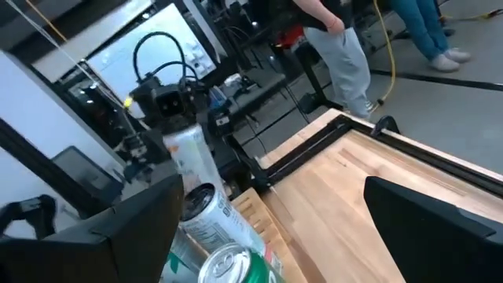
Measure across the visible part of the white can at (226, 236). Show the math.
Physical span ≈ 5.4 cm
Edges: (208, 252), (245, 220)
Apparent span = √((245 − 208)² + (252 − 220)²) = 49 px
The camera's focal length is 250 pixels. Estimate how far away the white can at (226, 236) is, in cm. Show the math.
Distance = focal length × physical span / apparent span = 250 × 5.4 / 49 = 27.6 cm
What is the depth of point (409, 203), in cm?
8.1
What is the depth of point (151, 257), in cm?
7.9
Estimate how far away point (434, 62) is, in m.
2.167
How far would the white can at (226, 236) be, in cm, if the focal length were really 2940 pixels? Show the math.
Distance = focal length × physical span / apparent span = 2940 × 5.4 / 49 = 324.0 cm
